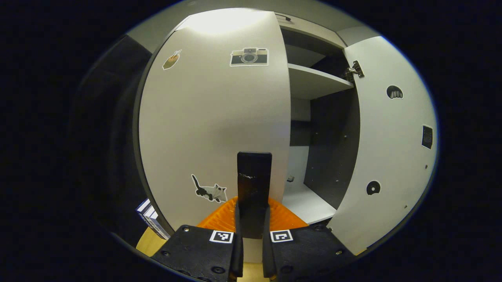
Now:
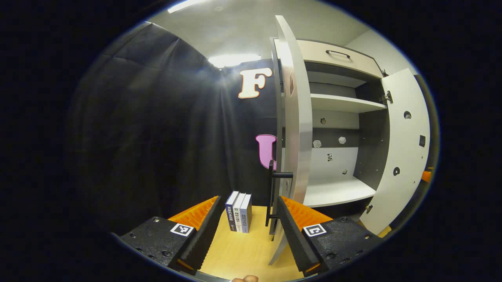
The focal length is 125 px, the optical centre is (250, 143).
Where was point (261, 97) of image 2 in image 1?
hidden
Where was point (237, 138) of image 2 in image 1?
hidden
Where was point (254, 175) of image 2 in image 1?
hidden
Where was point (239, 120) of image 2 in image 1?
hidden
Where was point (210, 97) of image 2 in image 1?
hidden
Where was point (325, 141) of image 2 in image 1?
hidden
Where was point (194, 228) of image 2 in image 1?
on the gripper
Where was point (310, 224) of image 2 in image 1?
on the gripper
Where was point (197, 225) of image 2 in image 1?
on the gripper
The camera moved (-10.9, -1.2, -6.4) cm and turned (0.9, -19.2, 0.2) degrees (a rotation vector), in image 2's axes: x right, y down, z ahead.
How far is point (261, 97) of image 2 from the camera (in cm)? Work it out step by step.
In image 1: hidden, so can't triangulate
Depth by eye ≈ 60.6 cm
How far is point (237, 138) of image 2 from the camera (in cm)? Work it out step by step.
In image 1: hidden, so can't triangulate
Depth by eye ≈ 68.1 cm
